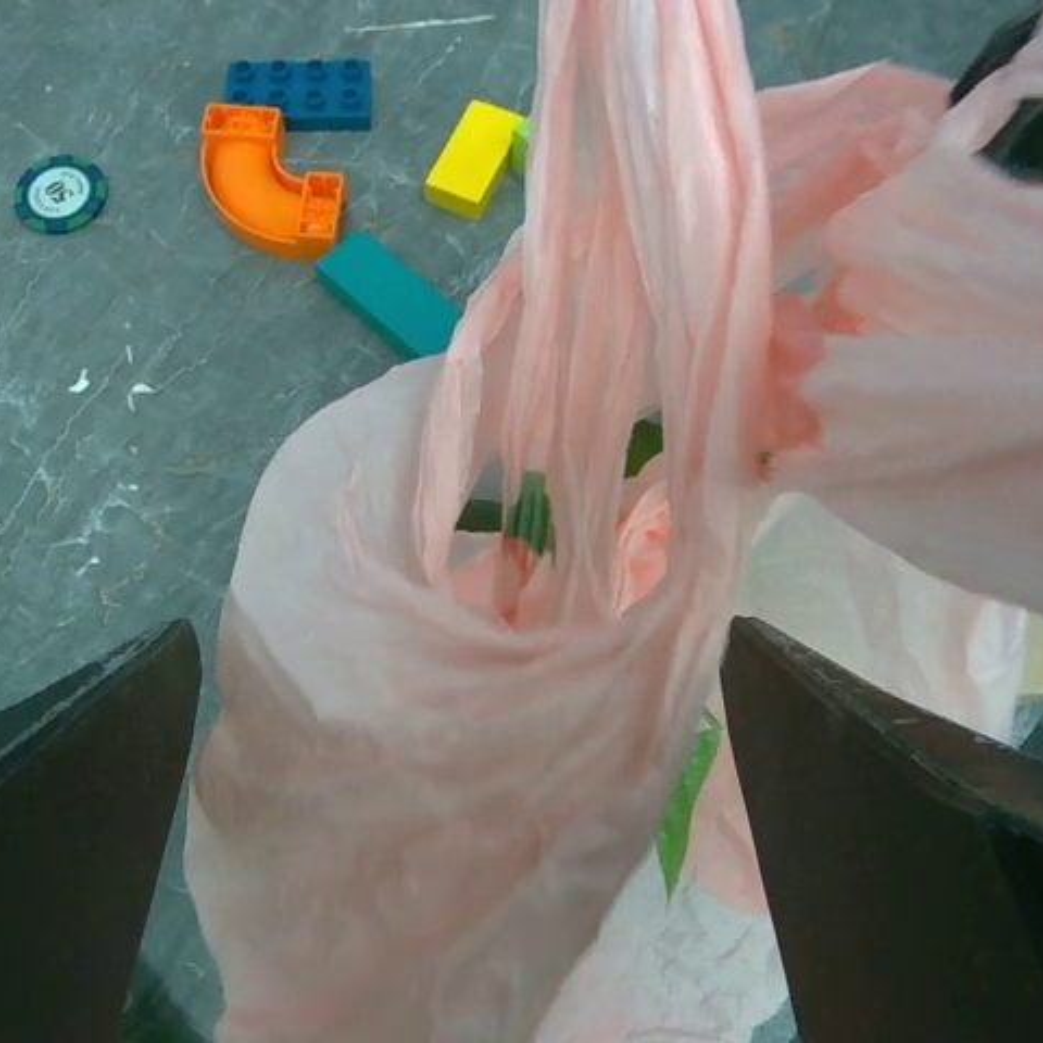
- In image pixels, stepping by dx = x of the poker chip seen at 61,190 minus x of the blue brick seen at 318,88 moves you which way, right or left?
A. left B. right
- A
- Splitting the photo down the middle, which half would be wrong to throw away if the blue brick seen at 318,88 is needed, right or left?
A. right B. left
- B
